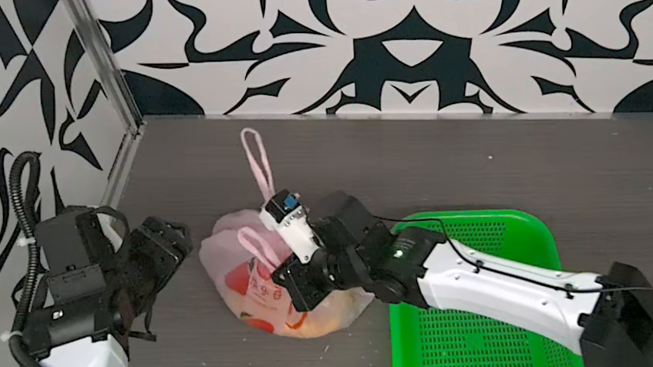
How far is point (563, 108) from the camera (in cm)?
128.1
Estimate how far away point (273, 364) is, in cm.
89.7
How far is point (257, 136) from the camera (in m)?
0.887
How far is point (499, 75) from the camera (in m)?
1.221
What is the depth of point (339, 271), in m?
0.712
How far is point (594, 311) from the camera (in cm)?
51.1
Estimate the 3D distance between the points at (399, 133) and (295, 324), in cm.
50.2
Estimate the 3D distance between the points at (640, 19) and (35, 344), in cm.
108.8
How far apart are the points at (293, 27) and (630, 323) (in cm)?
82.3
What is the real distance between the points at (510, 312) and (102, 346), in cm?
37.4
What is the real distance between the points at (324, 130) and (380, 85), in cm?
15.6
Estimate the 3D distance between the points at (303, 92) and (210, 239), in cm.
43.2
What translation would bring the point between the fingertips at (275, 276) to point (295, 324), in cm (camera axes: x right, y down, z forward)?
1.9, 8.4, 6.2
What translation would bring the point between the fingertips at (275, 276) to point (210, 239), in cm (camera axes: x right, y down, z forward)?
-12.6, -4.1, 11.1
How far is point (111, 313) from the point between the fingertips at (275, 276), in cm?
30.3
